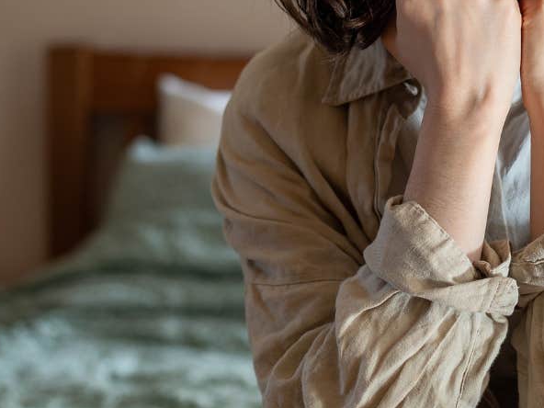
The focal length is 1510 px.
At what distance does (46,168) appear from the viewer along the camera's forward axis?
10.6 feet

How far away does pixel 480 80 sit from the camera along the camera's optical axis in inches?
44.4

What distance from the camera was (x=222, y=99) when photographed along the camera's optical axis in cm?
293

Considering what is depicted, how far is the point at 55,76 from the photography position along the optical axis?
3.15 meters

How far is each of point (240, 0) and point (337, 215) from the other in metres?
1.88

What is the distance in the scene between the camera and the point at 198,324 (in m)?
2.53

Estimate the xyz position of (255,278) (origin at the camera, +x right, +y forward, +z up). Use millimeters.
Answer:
(-13, 1238, -60)

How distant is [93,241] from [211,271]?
281mm

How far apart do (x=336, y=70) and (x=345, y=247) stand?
16 centimetres

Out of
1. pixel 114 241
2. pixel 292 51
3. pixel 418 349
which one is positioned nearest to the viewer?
pixel 418 349

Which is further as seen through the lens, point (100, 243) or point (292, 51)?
point (100, 243)

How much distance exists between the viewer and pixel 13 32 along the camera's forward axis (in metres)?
3.24

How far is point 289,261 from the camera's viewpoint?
1190 millimetres

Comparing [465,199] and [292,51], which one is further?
[292,51]

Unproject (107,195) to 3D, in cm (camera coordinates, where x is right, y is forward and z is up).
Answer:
(-33, 320, 2)

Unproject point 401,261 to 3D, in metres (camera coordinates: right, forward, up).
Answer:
(0.09, 1.08, -0.04)

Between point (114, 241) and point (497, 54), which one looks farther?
point (114, 241)

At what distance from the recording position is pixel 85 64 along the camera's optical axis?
3.13 meters

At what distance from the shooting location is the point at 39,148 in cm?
326

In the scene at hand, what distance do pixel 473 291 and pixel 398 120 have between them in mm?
218

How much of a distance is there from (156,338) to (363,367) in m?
1.51

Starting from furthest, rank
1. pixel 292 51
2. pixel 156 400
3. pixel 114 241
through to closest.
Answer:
1. pixel 114 241
2. pixel 156 400
3. pixel 292 51

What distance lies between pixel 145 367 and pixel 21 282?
0.51 metres
